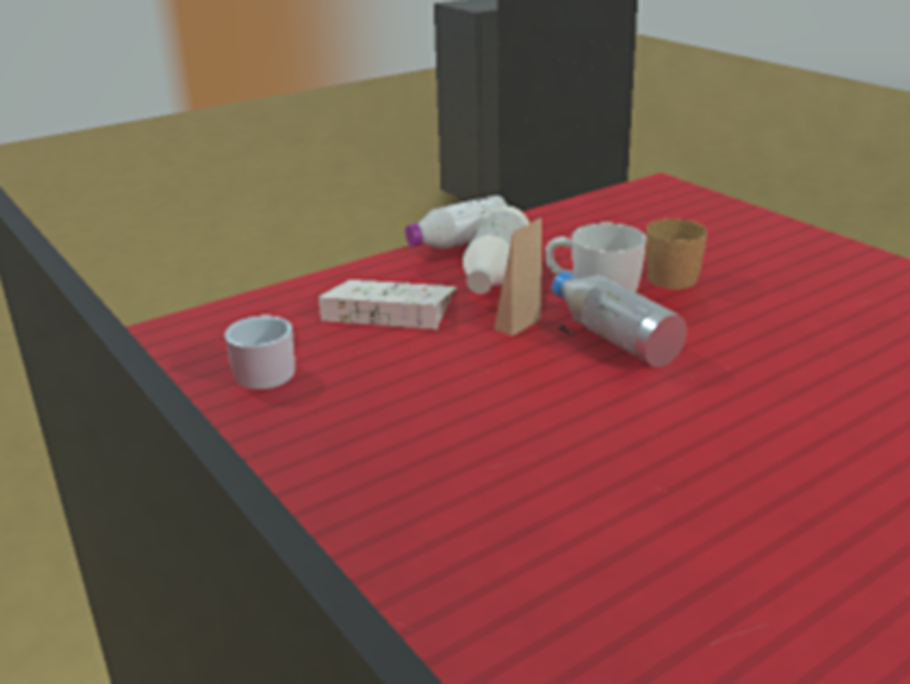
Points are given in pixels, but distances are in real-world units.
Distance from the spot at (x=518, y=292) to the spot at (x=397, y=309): 14.3 cm
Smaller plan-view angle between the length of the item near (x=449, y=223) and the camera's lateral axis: 29°
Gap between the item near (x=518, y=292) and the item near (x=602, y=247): 6.5 cm
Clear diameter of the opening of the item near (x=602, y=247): 8.4 cm
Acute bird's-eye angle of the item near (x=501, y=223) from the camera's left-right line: 76°
